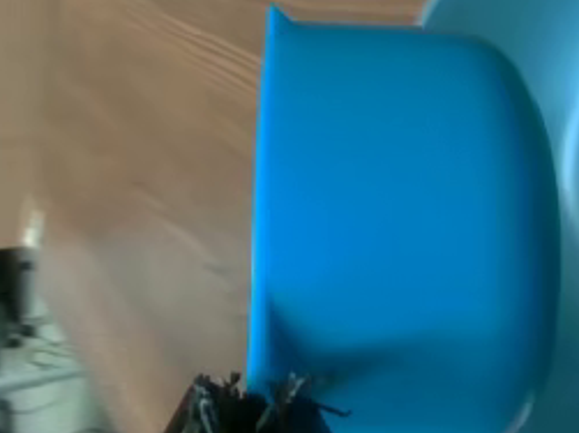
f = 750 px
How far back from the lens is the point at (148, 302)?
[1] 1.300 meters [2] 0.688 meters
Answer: 2
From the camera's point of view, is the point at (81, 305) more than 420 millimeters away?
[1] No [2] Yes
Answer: 2
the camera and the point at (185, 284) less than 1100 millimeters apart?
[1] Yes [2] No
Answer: 1
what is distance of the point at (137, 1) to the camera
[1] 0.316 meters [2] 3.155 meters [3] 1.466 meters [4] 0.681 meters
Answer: 4
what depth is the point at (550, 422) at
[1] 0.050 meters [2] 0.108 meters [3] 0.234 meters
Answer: 3
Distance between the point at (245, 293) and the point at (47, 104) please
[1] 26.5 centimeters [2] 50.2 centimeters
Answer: 2
